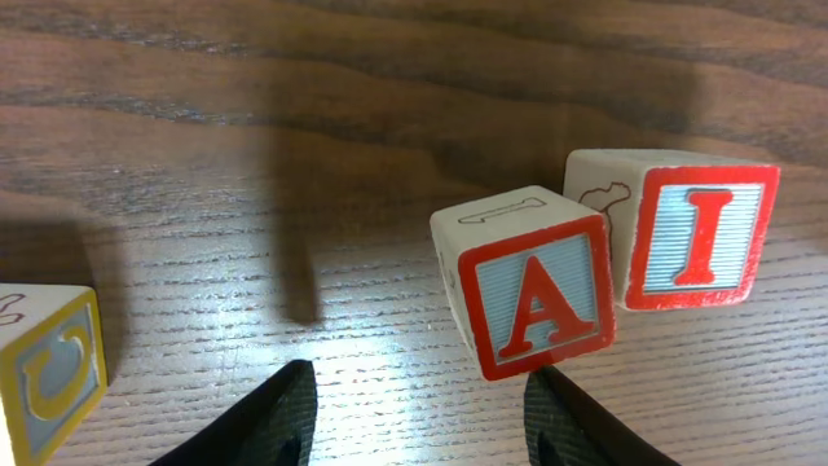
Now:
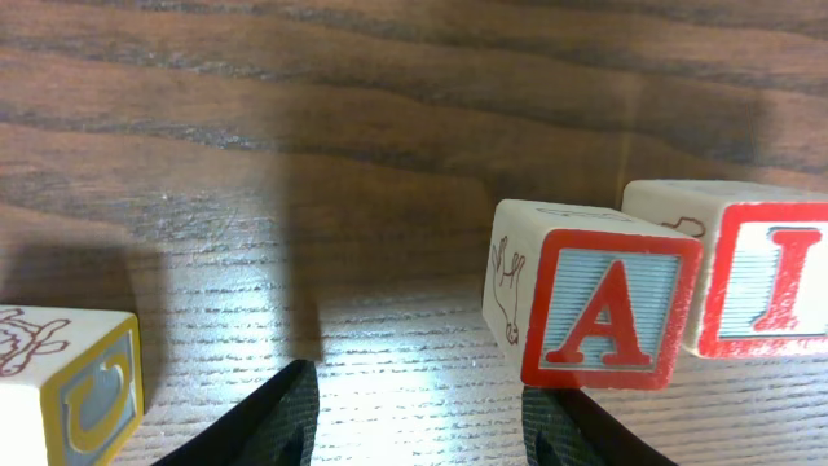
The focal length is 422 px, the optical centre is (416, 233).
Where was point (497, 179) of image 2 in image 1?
[445, 150]
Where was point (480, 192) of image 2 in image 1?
[430, 163]
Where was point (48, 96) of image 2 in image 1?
out of view
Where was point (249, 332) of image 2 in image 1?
[209, 302]
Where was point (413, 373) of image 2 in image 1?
[371, 338]
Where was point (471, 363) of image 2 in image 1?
[427, 326]
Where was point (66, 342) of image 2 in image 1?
[21, 315]
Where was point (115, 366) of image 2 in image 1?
[74, 338]
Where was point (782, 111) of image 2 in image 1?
[711, 84]
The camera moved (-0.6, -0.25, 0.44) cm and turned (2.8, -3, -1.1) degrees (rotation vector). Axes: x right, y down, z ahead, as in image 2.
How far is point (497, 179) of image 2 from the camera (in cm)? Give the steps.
Match in image 1: (445, 150)
Lens distortion: small
With the camera's turn undone = (445, 150) rotated by (-2.8, 3, 1.1) degrees = (468, 172)
Disparity in x = 468 - 497 = -29 px
Pixels from centre = 468 - 416 = 52 px
Depth = (focal length × move right - pixels from centre × move ahead) / disparity = (422 × (-0.6) - 52 × 0.44) / (-29) = (-253.2 - 22.88) / (-29) = -276.08 / (-29) = 9.5 cm
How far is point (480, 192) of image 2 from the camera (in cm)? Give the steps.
Match in image 1: (430, 163)
Lens distortion: small
With the camera's turn undone = (430, 163) rotated by (-2.8, 3, 1.1) degrees = (453, 184)
Disparity in x = 453 - 480 = -27 px
Pixels from centre = 453 - 416 = 37 px
Depth = (focal length × move right - pixels from centre × move ahead) / disparity = (422 × (-0.6) - 37 × 0.44) / (-27) = (-253.2 - 16.28) / (-27) = -269.48 / (-27) = 10.0 cm
